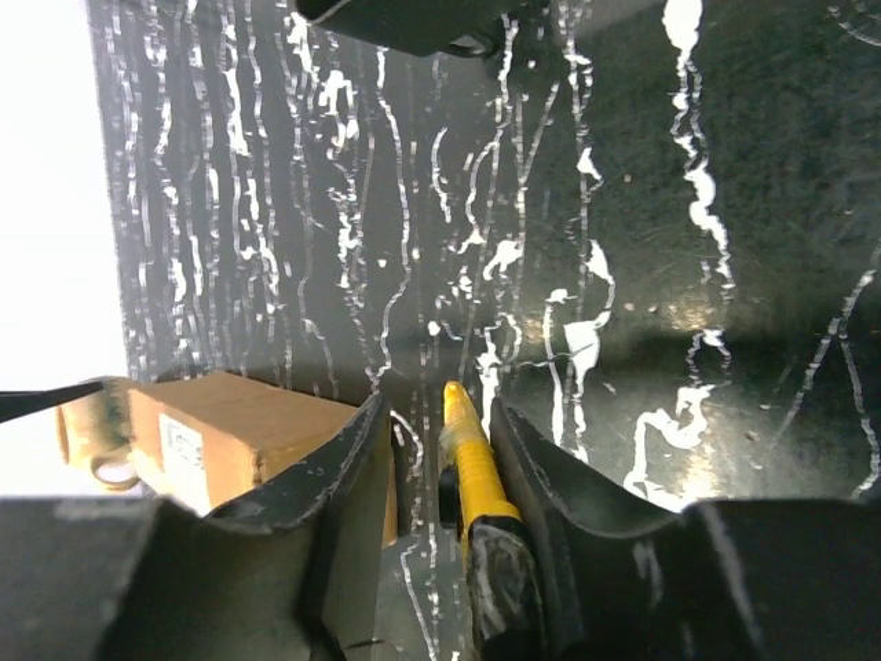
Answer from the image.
After spinning the image half a turn, is the white label at pixel column 182, row 441 on the left-hand side?
No.
Bucketing x into two bins where bin 0 is the left half, which does the part of the box at pixel column 249, row 427 fall in, column 0 or column 1?
Column 0.
